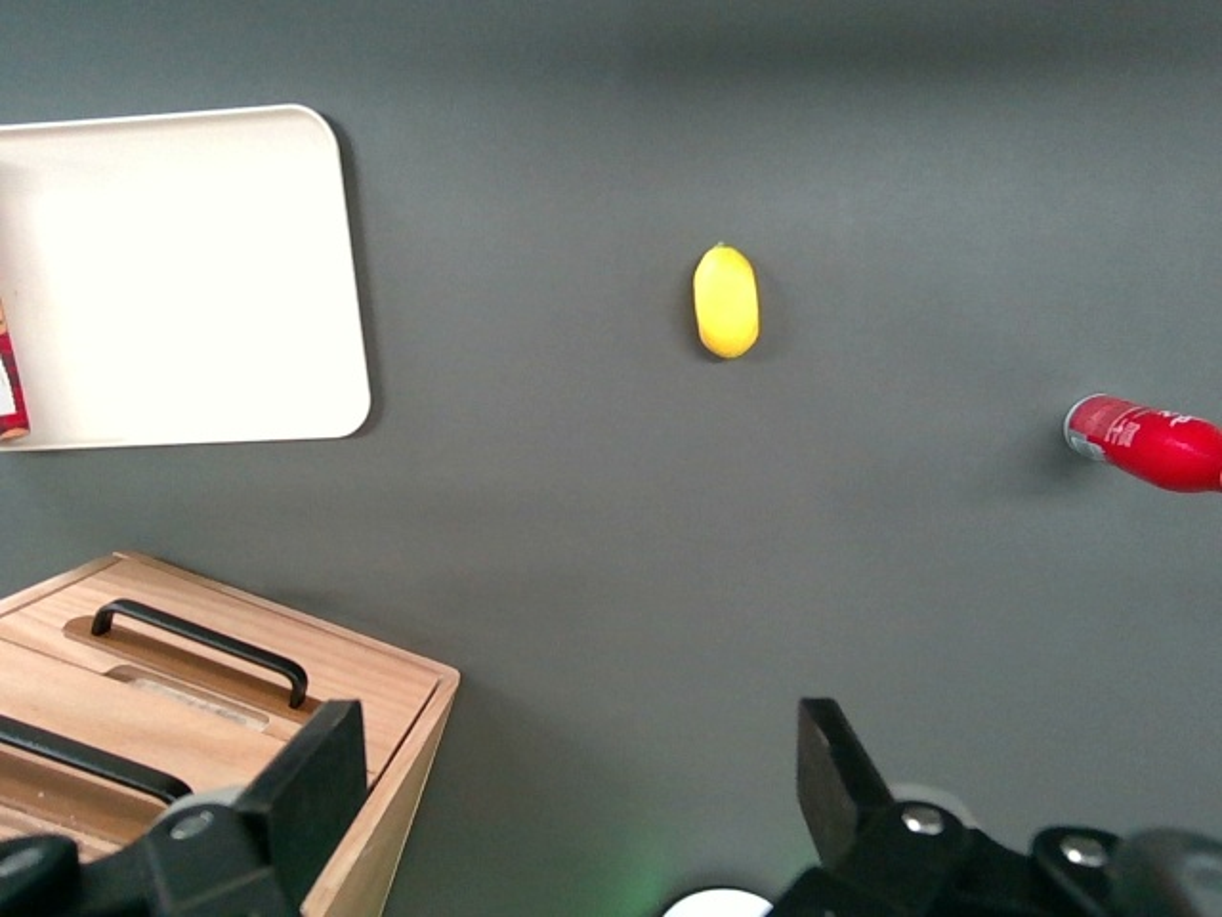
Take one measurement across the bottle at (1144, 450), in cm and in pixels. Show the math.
Real size ≈ 4.9 cm
Edge pixels: (1138, 476), (1154, 409)
Size in the image = √((1154 - 1138)² + (476 - 409)²) = 69 px
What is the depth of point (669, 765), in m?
0.686
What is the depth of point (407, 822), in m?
0.649
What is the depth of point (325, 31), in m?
0.568
